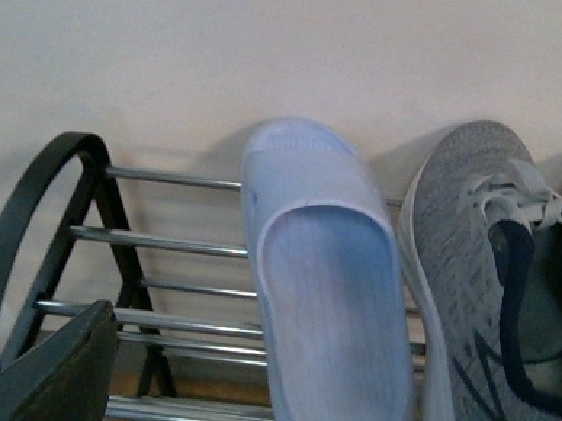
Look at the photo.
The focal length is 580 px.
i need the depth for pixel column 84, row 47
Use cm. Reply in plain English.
Pixel column 84, row 47 sits 39.5 cm from the camera.

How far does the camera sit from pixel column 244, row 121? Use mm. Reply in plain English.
Along the camera's viewing axis, pixel column 244, row 121 is 429 mm out.

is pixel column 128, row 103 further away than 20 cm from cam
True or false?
true

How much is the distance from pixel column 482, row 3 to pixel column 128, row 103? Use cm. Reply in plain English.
The Euclidean distance from pixel column 482, row 3 to pixel column 128, row 103 measures 25.4 cm.

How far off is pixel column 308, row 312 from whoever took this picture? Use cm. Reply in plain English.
Pixel column 308, row 312 lies at roughly 34.2 cm from the camera.

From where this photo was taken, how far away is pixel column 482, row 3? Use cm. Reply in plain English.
The range from the camera to pixel column 482, row 3 is 34.1 cm.

